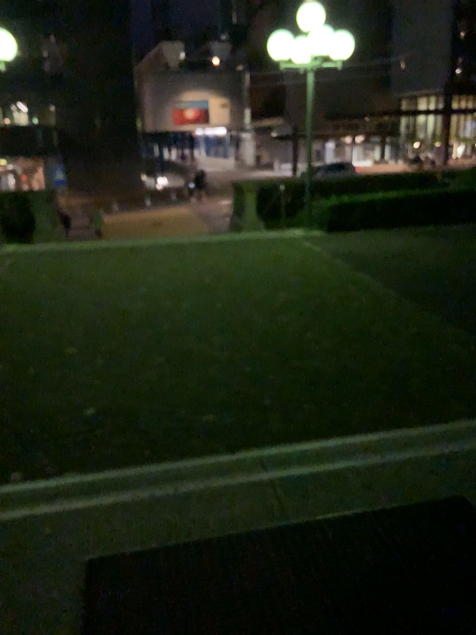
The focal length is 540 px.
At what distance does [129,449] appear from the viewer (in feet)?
11.4

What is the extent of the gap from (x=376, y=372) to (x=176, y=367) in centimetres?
172

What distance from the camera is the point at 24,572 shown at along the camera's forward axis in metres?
1.95

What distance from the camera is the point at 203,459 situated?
9.23 ft

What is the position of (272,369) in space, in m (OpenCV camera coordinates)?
(0.31, 0.51, 4.62)

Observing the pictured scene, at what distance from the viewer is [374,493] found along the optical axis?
2.31 meters

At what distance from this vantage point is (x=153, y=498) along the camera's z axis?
2334 millimetres

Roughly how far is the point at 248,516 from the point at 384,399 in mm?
2108

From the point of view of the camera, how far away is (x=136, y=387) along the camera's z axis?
171 inches

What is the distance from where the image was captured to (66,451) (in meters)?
3.44

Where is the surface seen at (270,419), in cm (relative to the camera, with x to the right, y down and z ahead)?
(23, 77, 379)

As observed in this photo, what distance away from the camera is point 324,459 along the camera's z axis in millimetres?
2645

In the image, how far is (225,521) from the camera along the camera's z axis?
7.11 feet

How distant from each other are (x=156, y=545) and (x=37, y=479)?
53.4 inches

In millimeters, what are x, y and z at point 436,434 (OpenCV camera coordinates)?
(1042, 645, 2811)
